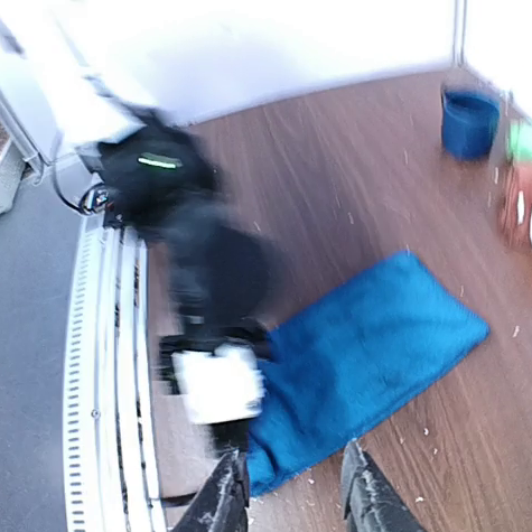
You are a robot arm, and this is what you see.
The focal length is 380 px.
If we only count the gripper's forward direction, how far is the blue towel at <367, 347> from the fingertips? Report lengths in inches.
10.1 in.
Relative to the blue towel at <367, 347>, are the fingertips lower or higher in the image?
Lower.
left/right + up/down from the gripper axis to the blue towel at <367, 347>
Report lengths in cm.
Right by 7.8 cm, down by 14.4 cm.
